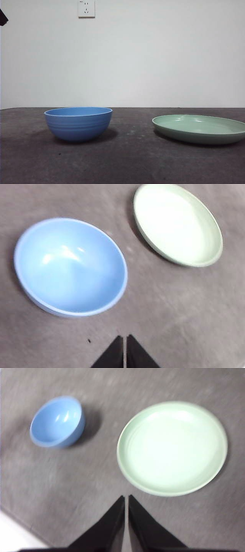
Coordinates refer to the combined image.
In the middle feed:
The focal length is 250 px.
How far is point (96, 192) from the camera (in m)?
0.459
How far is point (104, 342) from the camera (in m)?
0.335
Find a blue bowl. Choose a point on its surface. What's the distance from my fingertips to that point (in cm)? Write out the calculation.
Where the fingertips would meet: pixel (127, 342), depth ≈ 12.3 cm
Blue bowl: pixel (72, 266), depth ≈ 35.3 cm
Ahead = object depth - fingertip depth = 35.3 - 12.3 = 23.0 cm
Right of the fingertips ≈ -7.6 cm
Down from the fingertips ≈ -5.1 cm
Distance = sqrt(ahead^2 + right^2 + down^2) = sqrt(23.0^2 + (-7.6)^2 + (-5.1)^2) = 24.8 cm
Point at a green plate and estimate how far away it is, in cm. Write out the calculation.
Location: (177, 223)
Edge pixels: (139, 187), (214, 263)
Size in the image = sqrt((214 - 139)^2 + (263 - 187)^2) = 107 px
Physical size ≈ 20.2 cm
Depth = focal length * physical size / size in the image = 250 * 20.2 / 107 = 47.2 cm
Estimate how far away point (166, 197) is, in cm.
53.0
